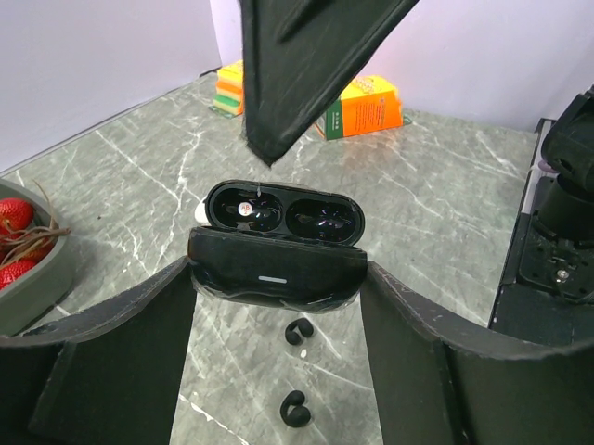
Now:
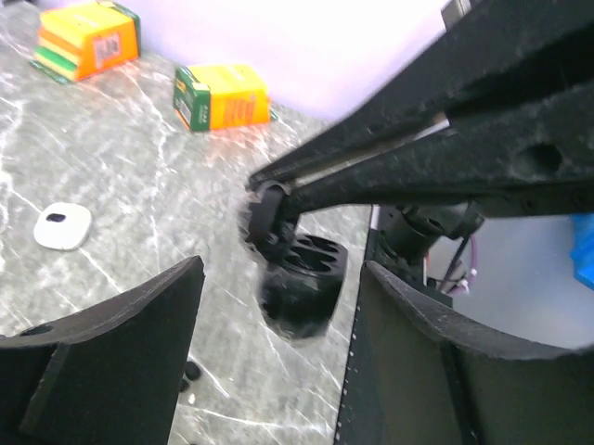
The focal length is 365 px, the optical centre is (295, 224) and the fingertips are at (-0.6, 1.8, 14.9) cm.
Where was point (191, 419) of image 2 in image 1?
[301, 371]
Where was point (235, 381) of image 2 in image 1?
[348, 345]
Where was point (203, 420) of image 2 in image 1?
[312, 374]
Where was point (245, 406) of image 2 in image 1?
[357, 369]
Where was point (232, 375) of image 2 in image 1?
[346, 339]
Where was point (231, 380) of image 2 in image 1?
[344, 343]
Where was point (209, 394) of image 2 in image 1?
[320, 352]
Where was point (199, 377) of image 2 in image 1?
[312, 335]
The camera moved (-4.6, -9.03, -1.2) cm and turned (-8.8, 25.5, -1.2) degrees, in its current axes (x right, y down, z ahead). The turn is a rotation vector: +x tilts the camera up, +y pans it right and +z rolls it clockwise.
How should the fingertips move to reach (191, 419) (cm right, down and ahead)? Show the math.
Same point in image 1: (301, 371)
Lens distortion: small
Without the rotation = (301, 371) rotated by (8.8, -25.5, 1.2) degrees = (129, 318)
Parallax in y = 318 - 419 = -101 px
Pixels from centre = 318 - 224 = 94 px
Depth = (focal length · move down - pixels from centre · move ahead) / parallax = (365 · (-9.03) - 94 · (-1.2)) / (-101) = (-3295.95 - (-112.8)) / (-101) = -3183.15 / (-101) = 31.5 cm
Right of the camera ≈ -9.1 cm
Down from the camera ≈ 17.0 cm
From the fingertips = (right, down, depth) - fingertips = (-9.1, 17.0, 31.5) - (-0.6, 1.8, 14.9) = (-8.5, 15.2, 16.6) cm
Between the fingers? no
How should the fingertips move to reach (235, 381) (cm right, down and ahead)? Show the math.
Same point in image 1: (348, 345)
Lens distortion: small
Without the rotation = (348, 345) rotated by (8.8, -25.5, 1.2) degrees = (181, 287)
Parallax in y = 287 - 381 = -94 px
Pixels from centre = 287 - 224 = 63 px
Depth = (focal length · move down - pixels from centre · move ahead) / parallax = (365 · (-9.03) - 63 · (-1.2)) / (-94) = (-3295.95 - (-75.6)) / (-94) = -3220.35 / (-94) = 34.3 cm
Right of the camera ≈ -5.7 cm
Down from the camera ≈ 14.9 cm
From the fingertips = (right, down, depth) - fingertips = (-5.7, 14.9, 34.3) - (-0.6, 1.8, 14.9) = (-5.1, 13.1, 19.4) cm
Between the fingers? no
